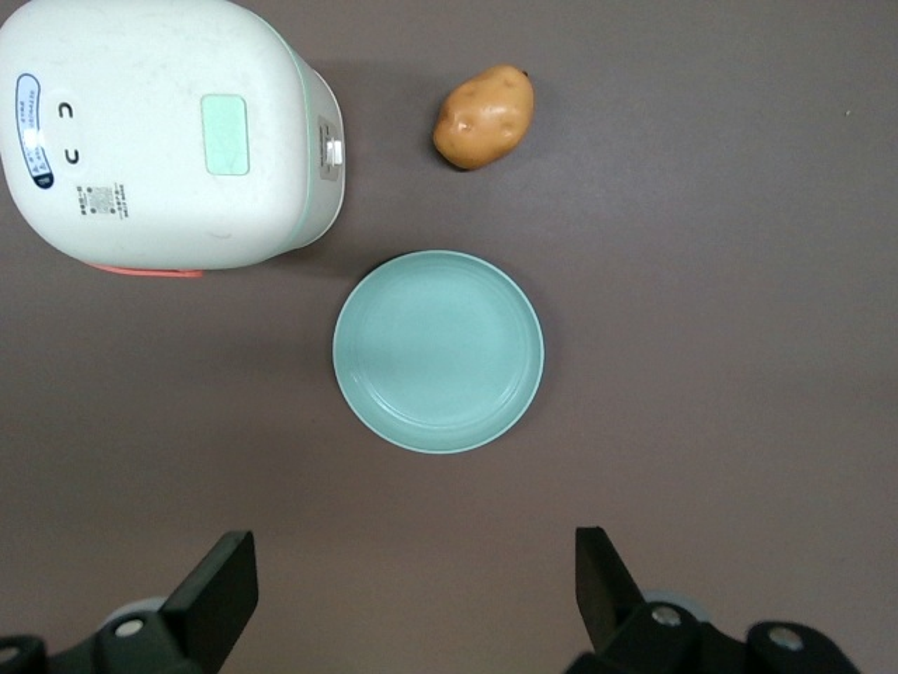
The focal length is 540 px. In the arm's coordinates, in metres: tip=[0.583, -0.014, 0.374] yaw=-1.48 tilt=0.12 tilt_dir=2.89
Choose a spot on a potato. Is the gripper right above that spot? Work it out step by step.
Potato: pixel (484, 118)
Where the gripper would land: (461, 302)
Gap right in the picture ≈ 0.022 m
Gap up in the picture ≈ 0.156 m
Picture right, in the arm's axes = (cos(yaw), sin(yaw)) = (cos(-1.48), sin(-1.48)) = (0.091, -0.996)
Picture up, in the arm's axes = (-sin(yaw), cos(yaw)) = (0.996, 0.091)
Move = gap right × picture right + gap up × picture up = 0.022 × (0.091, -0.996) + 0.156 × (0.996, 0.091) = (0.157, -0.008) m
Goal = tip + move = (0.583, -0.014) + (0.157, -0.008) = (0.740, -0.022) m
Length of the move = √(0.157² + (-0.008)²) = 0.157 m
Lined up (within 0.02 m)? 0.157 ≥ 0.02, so no
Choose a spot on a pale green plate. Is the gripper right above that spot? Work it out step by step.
Pale green plate: pixel (438, 337)
Where the gripper would land: (461, 302)
Gap right in the picture ≈ -0.023 m
Gap up in the picture ≈ -0.034 m
Picture right, in the arm's axes = (cos(yaw), sin(yaw)) = (cos(-1.48), sin(-1.48)) = (0.091, -0.996)
Picture up, in the arm's axes = (-sin(yaw), cos(yaw)) = (0.996, 0.091)
Move = gap right × picture right + gap up × picture up = -0.023 × (0.091, -0.996) + (-0.034) × (0.996, 0.091) = (-0.036, 0.020) m
Goal = tip + move = (0.583, -0.014) + (-0.036, 0.020) = (0.547, 0.006) m
Length of the move = √((-0.036)² + 0.020²) = 0.041 m
Lined up (within 0.02 m)? 0.041 ≥ 0.02, so no
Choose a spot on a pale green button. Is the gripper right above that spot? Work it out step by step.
Pale green button: pixel (226, 136)
Where the gripper would land: (461, 302)
Gap right in the picture ≈ -0.130 m
Gap up in the picture ≈ 0.130 m
Picture right, in the arm's axes = (cos(yaw), sin(yaw)) = (cos(-1.48), sin(-1.48)) = (0.091, -0.996)
Picture up, in the arm's axes = (-sin(yaw), cos(yaw)) = (0.996, 0.091)
Move = gap right × picture right + gap up × picture up = -0.130 × (0.091, -0.996) + 0.130 × (0.996, 0.091) = (0.118, 0.141) m
Goal = tip + move = (0.583, -0.014) + (0.118, 0.141) = (0.701, 0.127) m
Length of the move = √(0.118² + 0.141²) = 0.184 m
Lined up (within 0.02 m)? 0.184 ≥ 0.02, so no
